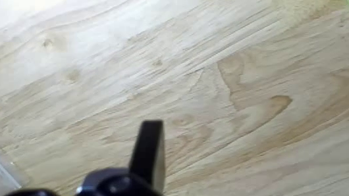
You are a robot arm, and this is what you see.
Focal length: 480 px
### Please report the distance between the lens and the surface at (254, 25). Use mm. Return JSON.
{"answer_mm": 406}

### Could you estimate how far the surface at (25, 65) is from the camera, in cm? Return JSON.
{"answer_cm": 43.9}

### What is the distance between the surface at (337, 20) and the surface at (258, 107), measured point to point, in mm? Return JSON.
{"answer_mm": 103}

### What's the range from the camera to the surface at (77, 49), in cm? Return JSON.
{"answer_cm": 42.9}

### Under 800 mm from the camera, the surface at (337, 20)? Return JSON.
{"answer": true}

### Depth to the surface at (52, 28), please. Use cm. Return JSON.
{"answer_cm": 42.3}

